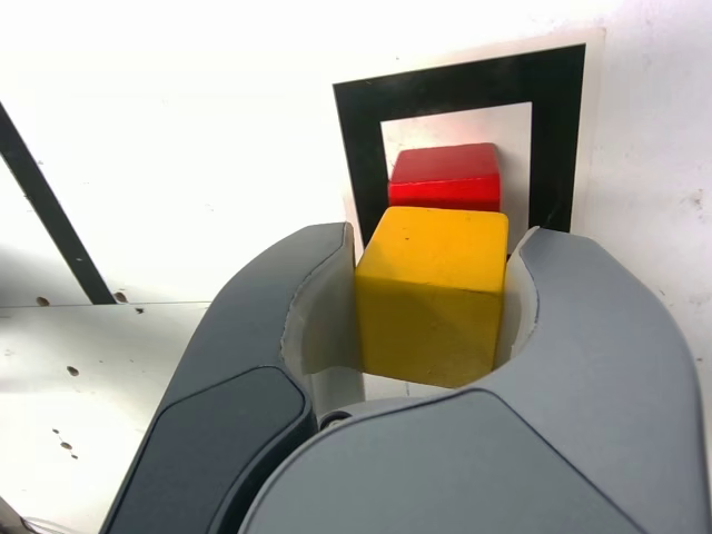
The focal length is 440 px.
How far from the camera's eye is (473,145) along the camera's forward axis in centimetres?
18.3

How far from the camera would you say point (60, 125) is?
0.217 metres

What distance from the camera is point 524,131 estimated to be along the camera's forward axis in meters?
0.179

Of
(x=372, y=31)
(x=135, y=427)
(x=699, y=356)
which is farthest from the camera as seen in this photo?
(x=135, y=427)

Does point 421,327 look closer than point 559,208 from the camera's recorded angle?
Yes

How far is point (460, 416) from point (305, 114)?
0.530 ft

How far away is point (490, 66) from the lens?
16.8cm

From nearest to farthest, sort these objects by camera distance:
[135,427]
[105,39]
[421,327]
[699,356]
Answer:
[421,327] < [105,39] < [699,356] < [135,427]

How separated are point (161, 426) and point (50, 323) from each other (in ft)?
0.974

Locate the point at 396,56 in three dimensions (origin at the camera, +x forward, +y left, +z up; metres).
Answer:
(0.172, -0.018, 0.084)

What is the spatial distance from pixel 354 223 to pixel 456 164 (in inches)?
2.55

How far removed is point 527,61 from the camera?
0.541ft

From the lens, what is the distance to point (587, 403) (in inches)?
2.46

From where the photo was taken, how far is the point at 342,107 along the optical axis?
187 millimetres

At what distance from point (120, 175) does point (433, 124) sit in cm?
16.2

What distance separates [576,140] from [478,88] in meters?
0.046

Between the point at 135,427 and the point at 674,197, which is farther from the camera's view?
the point at 135,427

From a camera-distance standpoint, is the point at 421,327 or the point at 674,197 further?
the point at 674,197

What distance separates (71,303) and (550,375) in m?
0.311

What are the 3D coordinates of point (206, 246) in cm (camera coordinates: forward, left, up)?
(24.1, 8.1, 1.2)

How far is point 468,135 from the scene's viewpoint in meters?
0.183

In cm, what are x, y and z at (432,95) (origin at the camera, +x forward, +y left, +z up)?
(17.8, -3.3, 7.1)

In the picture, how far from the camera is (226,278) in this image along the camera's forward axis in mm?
251
